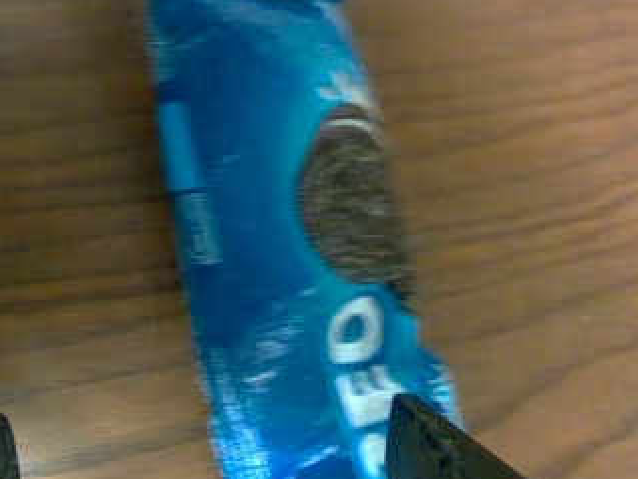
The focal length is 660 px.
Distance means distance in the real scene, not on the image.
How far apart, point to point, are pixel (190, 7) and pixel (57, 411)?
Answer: 88 millimetres
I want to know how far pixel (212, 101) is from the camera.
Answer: 124 millimetres
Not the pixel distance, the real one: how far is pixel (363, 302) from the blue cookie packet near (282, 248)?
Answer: 20 millimetres
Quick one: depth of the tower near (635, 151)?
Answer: I can't find the tower in this picture.
